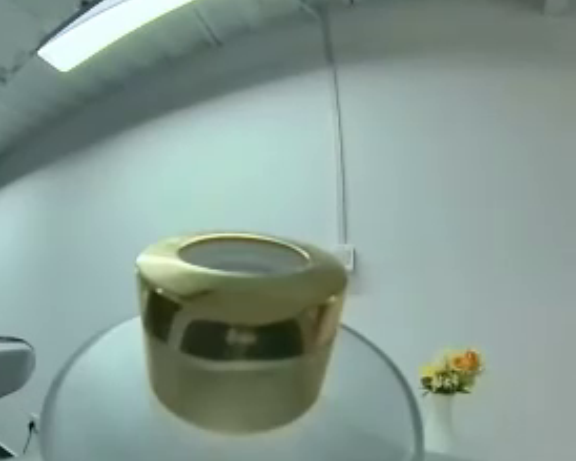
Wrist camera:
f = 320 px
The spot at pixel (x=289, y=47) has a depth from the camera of 1.41 metres.
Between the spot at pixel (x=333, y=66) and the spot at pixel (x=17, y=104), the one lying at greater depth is the spot at pixel (x=17, y=104).
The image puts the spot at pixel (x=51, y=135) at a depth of 1.90 metres.
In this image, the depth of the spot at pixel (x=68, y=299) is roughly 1.41 metres.
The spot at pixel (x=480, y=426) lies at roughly 0.79 metres from the camera.
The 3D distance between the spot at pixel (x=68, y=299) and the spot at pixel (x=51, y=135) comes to 1.30 metres.
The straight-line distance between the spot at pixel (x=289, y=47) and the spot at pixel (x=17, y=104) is 1.89 metres.
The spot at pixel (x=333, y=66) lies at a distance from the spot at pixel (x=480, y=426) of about 1.40 metres.
